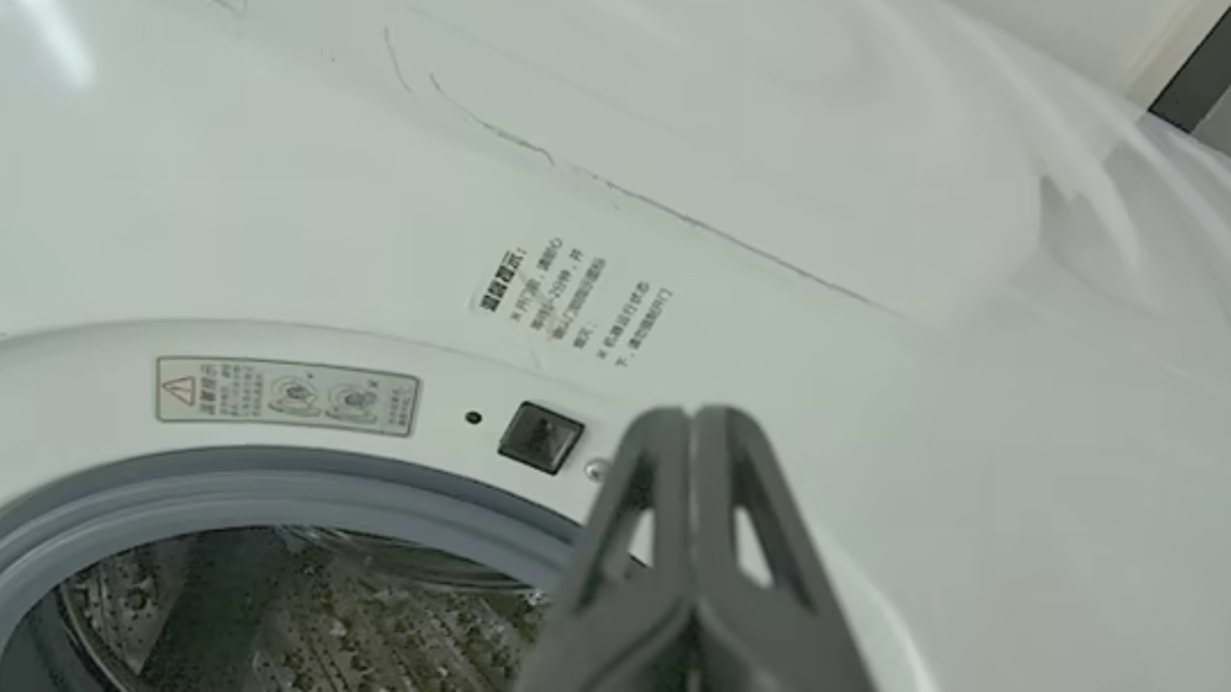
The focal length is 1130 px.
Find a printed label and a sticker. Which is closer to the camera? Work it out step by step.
Printed label: pixel (567, 294), depth ≈ 31.3 cm
Sticker: pixel (212, 392), depth ≈ 35.9 cm
Depths: 31.3 < 35.9
Answer: printed label
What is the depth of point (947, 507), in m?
0.362
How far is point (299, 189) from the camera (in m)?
0.295
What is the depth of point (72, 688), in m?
0.533
